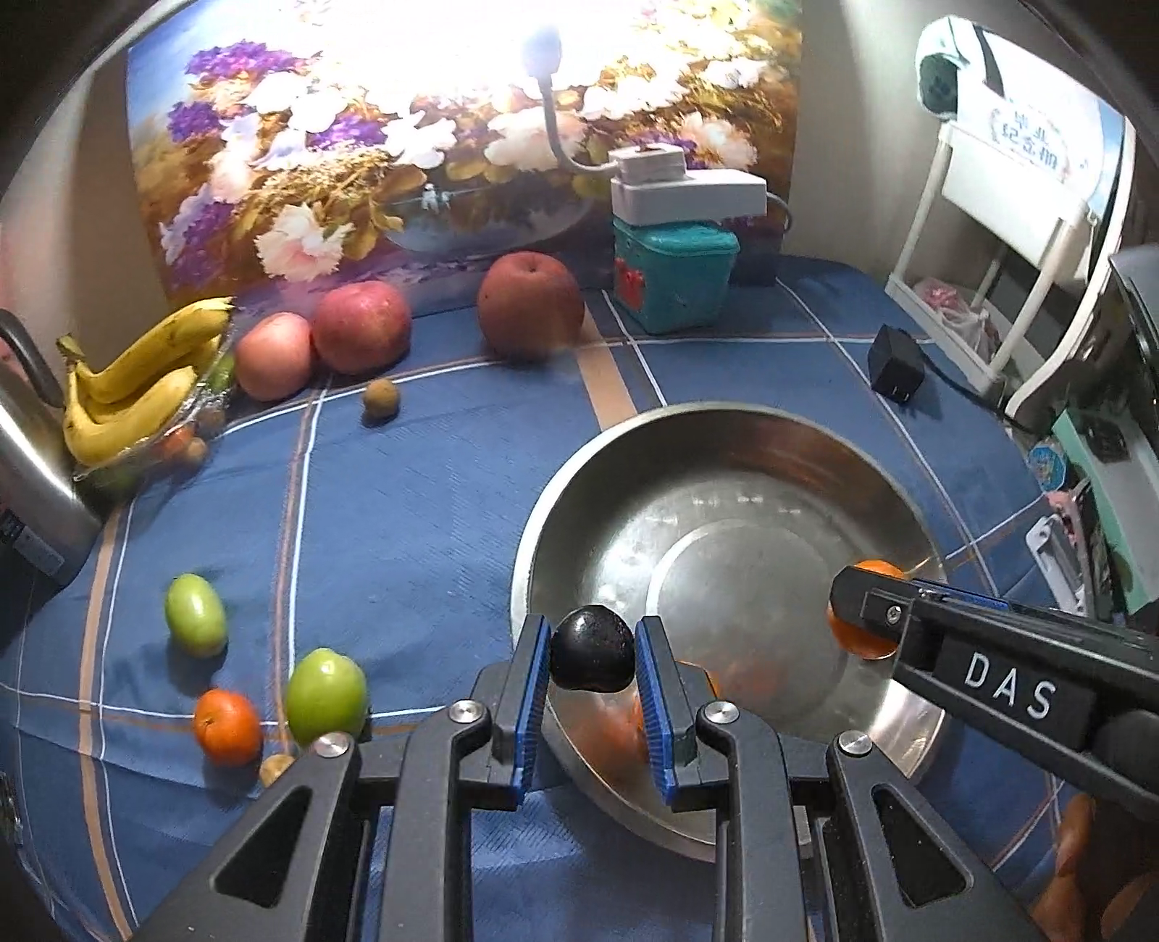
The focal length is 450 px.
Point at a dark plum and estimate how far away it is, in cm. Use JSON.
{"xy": [592, 649], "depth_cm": 12.0}
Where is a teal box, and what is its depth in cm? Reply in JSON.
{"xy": [674, 272], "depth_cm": 27.7}
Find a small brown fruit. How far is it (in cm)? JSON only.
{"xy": [381, 399], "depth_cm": 25.5}
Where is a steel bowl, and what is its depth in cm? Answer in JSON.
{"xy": [725, 464], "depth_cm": 24.6}
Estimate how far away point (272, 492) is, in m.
0.236
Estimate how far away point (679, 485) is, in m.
0.242
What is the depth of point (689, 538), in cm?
23.0
